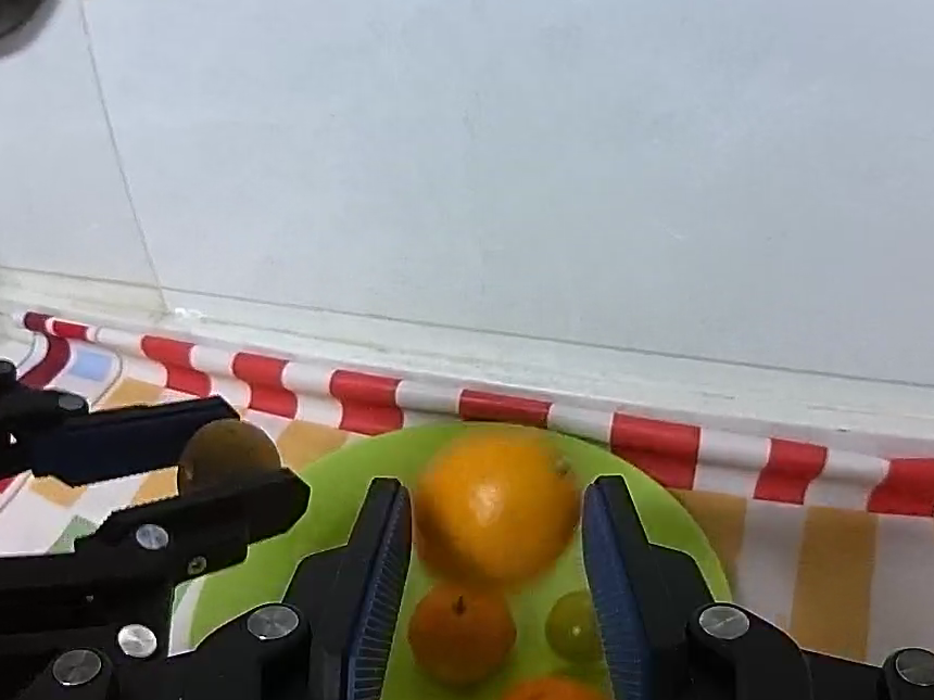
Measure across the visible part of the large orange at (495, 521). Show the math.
Real span ≈ 2.7 cm
Edges: (491, 582), (502, 431)
Apparent span = √((502 - 491)² + (582 - 431)²) = 151 px
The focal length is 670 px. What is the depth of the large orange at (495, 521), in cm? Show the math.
Distance from the camera = focal length · real span / apparent span = 670 · 2.7 / 151 = 12.0 cm
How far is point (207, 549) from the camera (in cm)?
12.9
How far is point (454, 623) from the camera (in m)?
0.221
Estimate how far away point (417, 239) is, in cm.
30.4
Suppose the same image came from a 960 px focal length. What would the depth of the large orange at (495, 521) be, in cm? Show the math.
Distance from the camera = focal length · real span / apparent span = 960 · 2.7 / 151 = 17.2 cm
